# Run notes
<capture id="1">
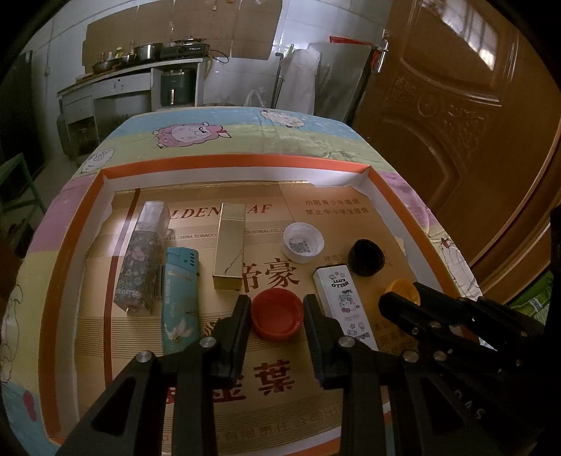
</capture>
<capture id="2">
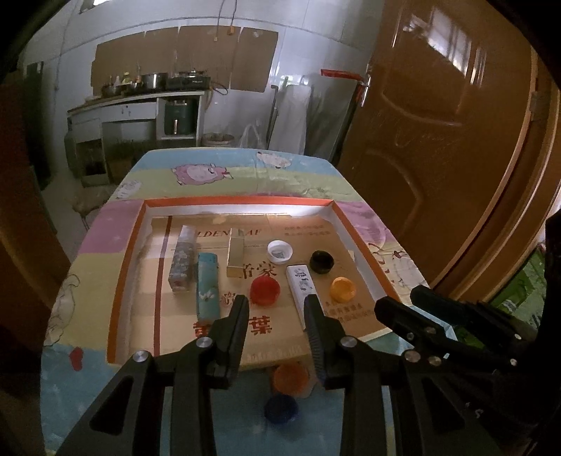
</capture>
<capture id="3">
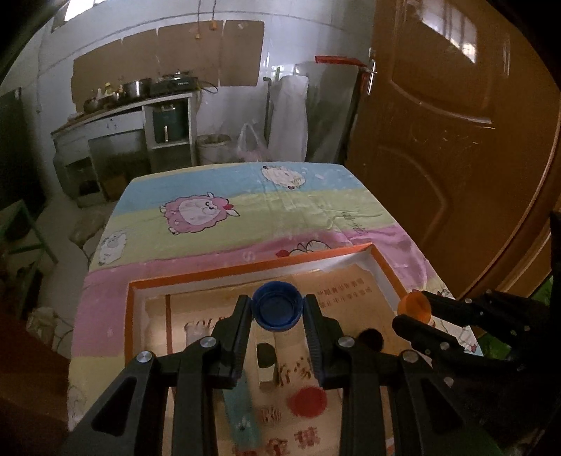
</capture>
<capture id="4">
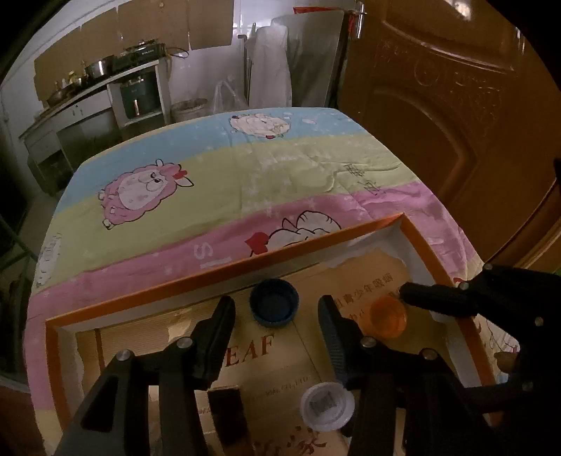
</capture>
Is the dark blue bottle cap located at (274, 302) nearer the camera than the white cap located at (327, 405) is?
nope
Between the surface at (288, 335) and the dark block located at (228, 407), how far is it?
Straight line: 6.0 centimeters.
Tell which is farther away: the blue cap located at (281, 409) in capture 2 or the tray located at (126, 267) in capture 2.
That would be the tray.
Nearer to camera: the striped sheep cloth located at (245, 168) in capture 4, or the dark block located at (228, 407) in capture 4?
That would be the dark block.
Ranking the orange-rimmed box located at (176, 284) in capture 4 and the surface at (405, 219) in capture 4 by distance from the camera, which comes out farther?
the surface at (405, 219) in capture 4
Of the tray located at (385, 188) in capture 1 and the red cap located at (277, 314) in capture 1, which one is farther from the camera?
The tray lies farther out.
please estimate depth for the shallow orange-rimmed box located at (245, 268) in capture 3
Depth: 22.7 centimeters.
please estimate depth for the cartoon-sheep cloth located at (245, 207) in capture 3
Depth: 34.9 centimeters.
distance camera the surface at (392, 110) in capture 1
Estimated at 62.8 centimeters.
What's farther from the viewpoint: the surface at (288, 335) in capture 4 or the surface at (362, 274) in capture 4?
The surface at (362, 274) in capture 4, it's more distant.
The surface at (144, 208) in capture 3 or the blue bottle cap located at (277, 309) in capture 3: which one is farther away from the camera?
The surface at (144, 208) in capture 3 is further.
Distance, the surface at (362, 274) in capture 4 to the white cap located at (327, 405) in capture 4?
That's roughly 9.7 centimeters.
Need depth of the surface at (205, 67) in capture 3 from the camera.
Depth: 124.7 centimeters.
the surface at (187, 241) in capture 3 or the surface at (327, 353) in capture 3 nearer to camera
It's the surface at (327, 353) in capture 3.
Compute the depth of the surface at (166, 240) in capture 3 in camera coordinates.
Close to 28.1 centimeters.
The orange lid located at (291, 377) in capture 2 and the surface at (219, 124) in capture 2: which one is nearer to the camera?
The orange lid located at (291, 377) in capture 2 is in front.
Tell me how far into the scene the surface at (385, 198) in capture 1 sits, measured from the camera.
I'd say 21.4 centimeters.
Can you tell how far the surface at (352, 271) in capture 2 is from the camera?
That's 27.8 centimeters.
